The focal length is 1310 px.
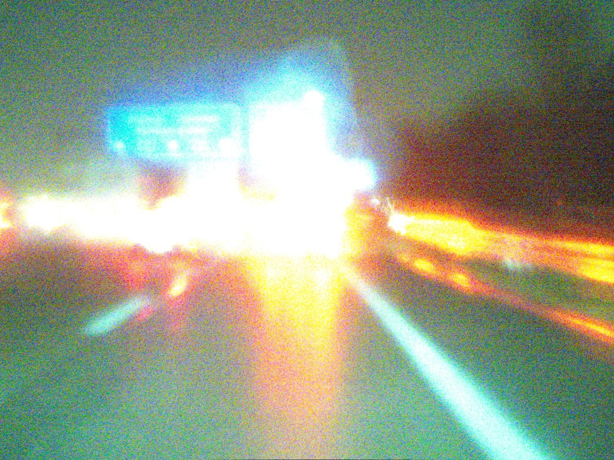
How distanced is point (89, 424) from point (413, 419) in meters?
2.28

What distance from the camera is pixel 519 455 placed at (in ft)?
26.9

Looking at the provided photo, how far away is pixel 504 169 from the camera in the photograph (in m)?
38.7

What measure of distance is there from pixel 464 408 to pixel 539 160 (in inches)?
1143

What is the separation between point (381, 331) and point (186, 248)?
75.7 ft

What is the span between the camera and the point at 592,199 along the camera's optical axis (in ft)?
124

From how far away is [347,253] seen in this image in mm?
35299

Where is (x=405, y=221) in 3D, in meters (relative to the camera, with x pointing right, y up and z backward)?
(4.66, 0.38, -61.98)

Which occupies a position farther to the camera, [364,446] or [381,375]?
[381,375]

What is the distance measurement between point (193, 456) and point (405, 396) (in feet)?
9.99

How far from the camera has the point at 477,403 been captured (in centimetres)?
1014

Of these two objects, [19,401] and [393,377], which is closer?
[19,401]

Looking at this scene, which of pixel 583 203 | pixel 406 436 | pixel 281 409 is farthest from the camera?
pixel 583 203

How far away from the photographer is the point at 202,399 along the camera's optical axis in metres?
10.5

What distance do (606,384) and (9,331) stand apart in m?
7.53

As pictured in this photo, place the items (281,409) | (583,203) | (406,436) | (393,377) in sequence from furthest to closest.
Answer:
(583,203) > (393,377) > (281,409) > (406,436)

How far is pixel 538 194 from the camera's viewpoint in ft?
122

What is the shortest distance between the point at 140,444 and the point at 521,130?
1220 inches

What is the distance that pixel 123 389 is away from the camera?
10935mm

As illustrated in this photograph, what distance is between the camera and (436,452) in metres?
8.26

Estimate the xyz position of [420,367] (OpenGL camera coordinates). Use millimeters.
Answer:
(1057, -1271, -12230)

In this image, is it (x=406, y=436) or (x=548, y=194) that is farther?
(x=548, y=194)

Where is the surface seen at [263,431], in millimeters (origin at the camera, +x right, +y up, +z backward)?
(-294, -1372, -9000)
